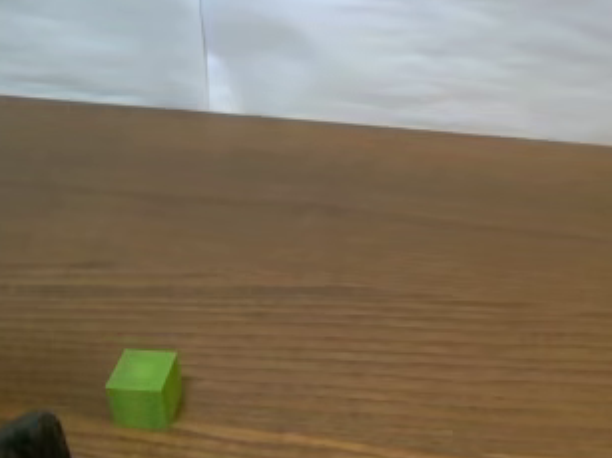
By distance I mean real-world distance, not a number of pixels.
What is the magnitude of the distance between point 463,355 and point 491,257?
0.346ft

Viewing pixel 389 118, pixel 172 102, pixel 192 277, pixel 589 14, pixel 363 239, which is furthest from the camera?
pixel 172 102

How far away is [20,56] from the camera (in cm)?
68.1

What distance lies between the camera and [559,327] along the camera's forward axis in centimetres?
38.2

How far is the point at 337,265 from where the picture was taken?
0.442 metres

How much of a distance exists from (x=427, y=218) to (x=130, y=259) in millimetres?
214

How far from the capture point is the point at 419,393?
1.110 ft

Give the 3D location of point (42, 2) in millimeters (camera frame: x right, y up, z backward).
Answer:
(-241, 210, -646)

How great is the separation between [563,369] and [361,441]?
12.5 cm

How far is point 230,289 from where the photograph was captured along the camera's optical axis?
420 millimetres

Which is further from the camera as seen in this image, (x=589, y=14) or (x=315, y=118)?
(x=315, y=118)

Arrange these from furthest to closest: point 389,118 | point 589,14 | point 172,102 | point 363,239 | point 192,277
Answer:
point 172,102
point 389,118
point 589,14
point 363,239
point 192,277

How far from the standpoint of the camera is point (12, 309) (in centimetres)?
40.6

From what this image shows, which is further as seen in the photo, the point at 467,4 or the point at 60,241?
the point at 467,4

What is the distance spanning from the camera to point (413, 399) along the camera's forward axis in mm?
334

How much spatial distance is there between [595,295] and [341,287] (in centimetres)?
16.5

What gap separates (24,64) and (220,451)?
0.514 m

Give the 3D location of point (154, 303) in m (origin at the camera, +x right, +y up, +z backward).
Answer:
(-0.090, -0.046, -0.409)

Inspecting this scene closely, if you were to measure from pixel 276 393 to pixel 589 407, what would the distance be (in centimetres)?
16.5

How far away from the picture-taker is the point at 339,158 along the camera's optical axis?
0.578 metres

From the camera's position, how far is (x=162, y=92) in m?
0.669

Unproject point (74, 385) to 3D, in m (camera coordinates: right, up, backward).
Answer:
(-0.118, -0.081, -0.351)

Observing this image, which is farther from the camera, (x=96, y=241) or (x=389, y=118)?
(x=389, y=118)
